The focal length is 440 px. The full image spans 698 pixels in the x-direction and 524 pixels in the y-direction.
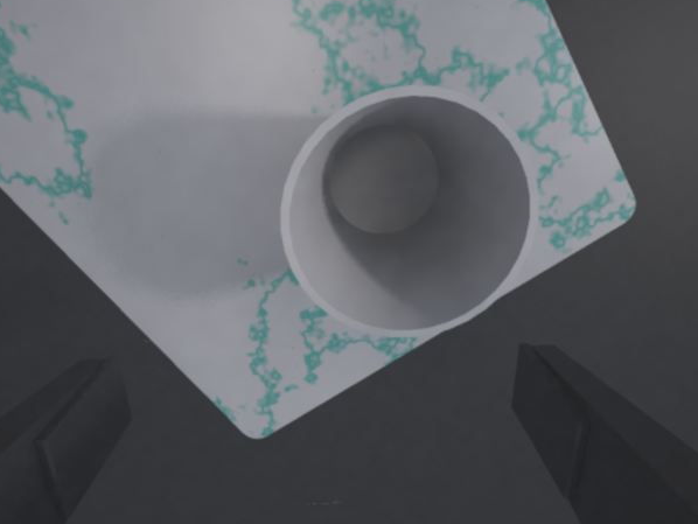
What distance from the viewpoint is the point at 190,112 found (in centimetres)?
21.3

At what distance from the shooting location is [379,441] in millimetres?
288

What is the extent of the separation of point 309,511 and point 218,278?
182mm

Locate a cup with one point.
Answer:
(410,211)

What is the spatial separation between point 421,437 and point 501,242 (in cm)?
17.2

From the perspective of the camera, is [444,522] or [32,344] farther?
[444,522]

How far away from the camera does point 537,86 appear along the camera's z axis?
21.5 centimetres

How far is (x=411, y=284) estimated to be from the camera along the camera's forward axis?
190 millimetres

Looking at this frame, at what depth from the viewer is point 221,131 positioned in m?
0.216

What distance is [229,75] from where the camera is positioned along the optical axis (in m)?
0.208

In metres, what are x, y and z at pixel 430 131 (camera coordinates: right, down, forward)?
(0.036, -0.057, 0.195)

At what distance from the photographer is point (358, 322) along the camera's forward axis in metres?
0.162

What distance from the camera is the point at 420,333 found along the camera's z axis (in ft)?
0.539

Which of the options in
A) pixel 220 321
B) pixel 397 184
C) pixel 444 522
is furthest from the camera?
pixel 444 522

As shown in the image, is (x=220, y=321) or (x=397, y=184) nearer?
(x=397, y=184)

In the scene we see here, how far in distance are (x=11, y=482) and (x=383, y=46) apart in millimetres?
204

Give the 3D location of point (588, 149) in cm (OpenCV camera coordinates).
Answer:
(12.2, -5.7, 22.6)

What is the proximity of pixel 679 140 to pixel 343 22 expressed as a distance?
179 mm
